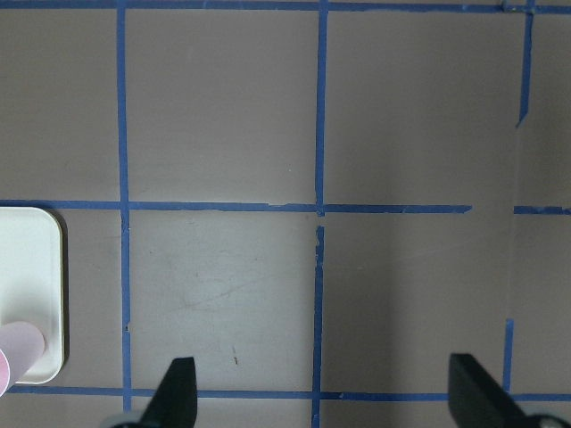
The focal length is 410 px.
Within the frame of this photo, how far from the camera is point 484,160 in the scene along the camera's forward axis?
505mm

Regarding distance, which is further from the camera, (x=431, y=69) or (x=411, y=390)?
(x=411, y=390)

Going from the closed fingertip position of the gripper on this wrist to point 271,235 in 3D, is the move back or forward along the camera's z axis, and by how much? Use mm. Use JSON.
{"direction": "forward", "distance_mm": 353}

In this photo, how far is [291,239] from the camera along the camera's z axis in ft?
1.685

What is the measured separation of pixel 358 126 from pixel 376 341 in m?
0.270

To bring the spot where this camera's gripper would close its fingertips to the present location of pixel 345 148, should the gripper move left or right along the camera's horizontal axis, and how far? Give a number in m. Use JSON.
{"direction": "right", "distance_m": 0.058}

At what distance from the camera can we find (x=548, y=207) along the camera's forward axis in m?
0.509

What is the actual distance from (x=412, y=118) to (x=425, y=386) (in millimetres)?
339

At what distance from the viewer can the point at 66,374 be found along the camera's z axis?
0.530 m

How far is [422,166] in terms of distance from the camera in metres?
0.506

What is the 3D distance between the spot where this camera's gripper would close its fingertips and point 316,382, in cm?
40.0

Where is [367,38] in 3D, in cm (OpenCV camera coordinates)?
(9.4, -21.1, 49.4)

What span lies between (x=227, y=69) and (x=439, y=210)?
30.9 cm

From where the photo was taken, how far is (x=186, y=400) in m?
0.132

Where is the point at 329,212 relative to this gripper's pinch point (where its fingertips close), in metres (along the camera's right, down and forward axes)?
(0.039, -0.061, 0.350)

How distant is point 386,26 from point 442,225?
24.9 centimetres

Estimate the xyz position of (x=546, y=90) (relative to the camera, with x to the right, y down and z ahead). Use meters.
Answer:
(0.312, -0.151, 0.498)

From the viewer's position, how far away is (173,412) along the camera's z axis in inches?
4.65

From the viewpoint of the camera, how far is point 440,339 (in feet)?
1.716

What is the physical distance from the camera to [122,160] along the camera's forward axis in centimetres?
50.7

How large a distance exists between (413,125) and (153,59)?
323 millimetres

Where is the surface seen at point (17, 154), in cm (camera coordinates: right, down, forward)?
(-33.3, -7.5, 50.7)

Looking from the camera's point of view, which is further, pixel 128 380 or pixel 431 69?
pixel 128 380

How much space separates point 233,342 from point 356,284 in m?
0.172
